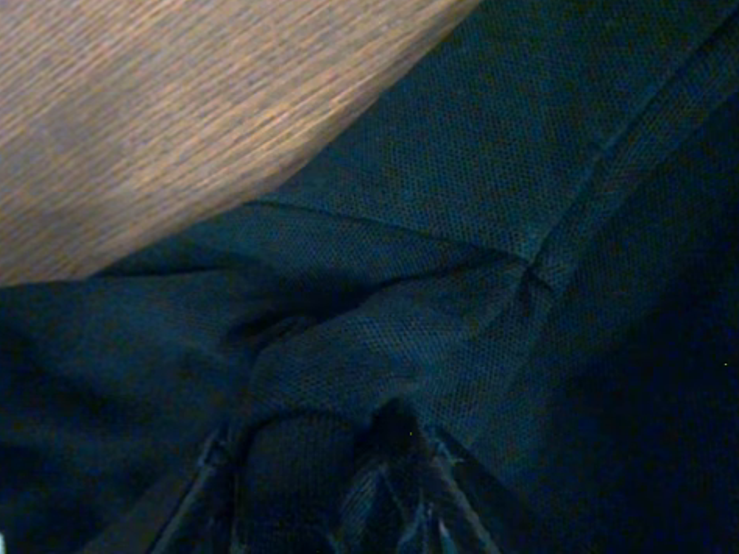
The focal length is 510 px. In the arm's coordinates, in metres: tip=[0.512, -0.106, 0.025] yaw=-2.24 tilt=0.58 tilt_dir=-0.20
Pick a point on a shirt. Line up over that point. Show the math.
Shirt: pixel (423, 289)
Going straight down, the gripper lands at: (325, 453)
Offset right in the picture ≈ 0.016 m
Offset up in the picture ≈ 0.031 m
Picture right, in the arm's axes = (cos(yaw), sin(yaw)) = (cos(-2.24), sin(-2.24)) = (-0.620, -0.784)
Picture up, in the arm's axes = (-sin(yaw), cos(yaw)) = (0.784, -0.620)
Move = offset right * picture right + offset up * picture up = 0.016 * (-0.620, -0.784) + 0.031 * (0.784, -0.620) = (0.014, -0.032) m
New position = tip + move = (0.512, -0.106) + (0.014, -0.032) = (0.526, -0.138) m
Distance to move = sqrt(0.014^2 + (-0.032)^2) = 0.035 m
Lined up to begin with (within 0.02 m)? 0.035 >= 0.02, so no
